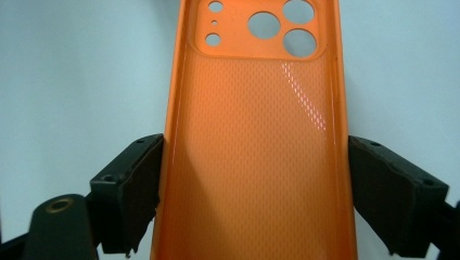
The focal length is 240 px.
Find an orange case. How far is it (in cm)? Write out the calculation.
Location: (256, 204)
Endpoints: (166, 129), (346, 129)
Span in the image = 346 - 166 = 180 px
Physical span ≈ 6.6 cm
Distance = focal length · physical span / span in the image = 240 · 6.6 / 180 = 8.8 cm
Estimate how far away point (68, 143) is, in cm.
15.6
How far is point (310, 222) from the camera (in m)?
0.081
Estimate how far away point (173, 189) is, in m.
0.085
